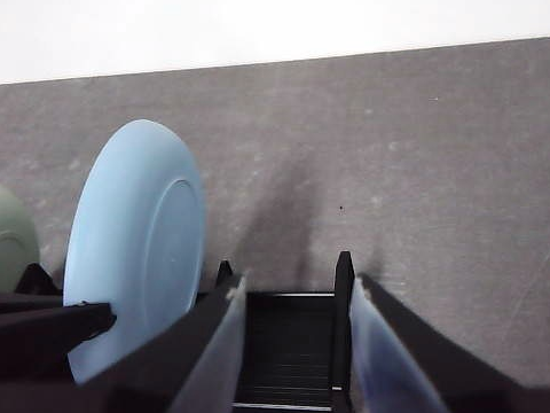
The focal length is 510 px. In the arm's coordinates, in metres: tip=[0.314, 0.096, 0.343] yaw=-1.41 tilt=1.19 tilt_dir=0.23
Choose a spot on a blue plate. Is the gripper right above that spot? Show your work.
Blue plate: pixel (136, 239)
Going straight down, the gripper lands: below the picture
Offset right in the picture: about -0.124 m
Offset up in the picture: about 0.144 m
Picture right, in the arm's axes = (cos(yaw), sin(yaw)) = (cos(-1.41), sin(-1.41)) = (0.160, -0.987)
Picture up, in the arm's axes = (-sin(yaw), cos(yaw)) = (0.987, 0.160)
Move = offset right * picture right + offset up * picture up = -0.124 * (0.160, -0.987) + 0.144 * (0.987, 0.160) = (0.122, 0.145) m
New position = tip + move = (0.314, 0.096) + (0.122, 0.145) = (0.436, 0.241) m
Distance to move = sqrt(0.122^2 + 0.145^2) = 0.189 m
Lined up (within 0.02 m)? 0.189 >= 0.02, so no
